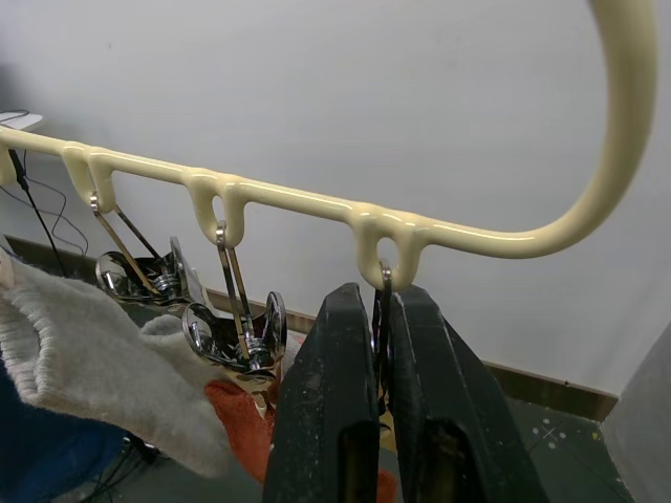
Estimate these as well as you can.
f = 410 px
The surface at (x=473, y=371) appears at a camera distance of 2.7 inches.
The surface at (x=312, y=211) and the surface at (x=367, y=348) sit about 1.5 inches from each other.
Looking through the camera, the surface at (x=435, y=50) is about 26.7 inches away.
The distance between the lens and the surface at (x=243, y=202) is 4.1 inches.
Measured from the camera, the surface at (x=412, y=31) is 26.6 inches away.
